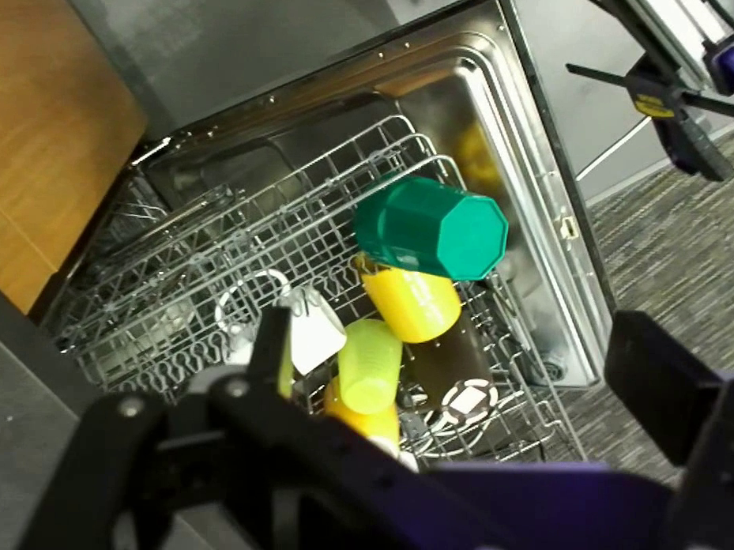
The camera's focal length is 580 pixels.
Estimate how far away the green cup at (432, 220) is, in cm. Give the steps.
Real span ≈ 7.0 cm
Edge pixels: (420, 271), (441, 184)
Apparent span = √((441 - 420)² + (271 - 184)²) = 89 px
Distance = focal length × real span / apparent span = 580 × 7.0 / 89 = 45.6 cm
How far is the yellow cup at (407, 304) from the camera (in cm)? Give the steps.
Real span ≈ 10.1 cm
Edge pixels: (367, 293), (457, 319)
Apparent span = √((457 - 367)² + (319 - 293)²) = 94 px
Distance = focal length × real span / apparent span = 580 × 10.1 / 94 = 62.3 cm
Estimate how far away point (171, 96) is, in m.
1.115
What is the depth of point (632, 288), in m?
1.550
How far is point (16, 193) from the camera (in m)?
0.508
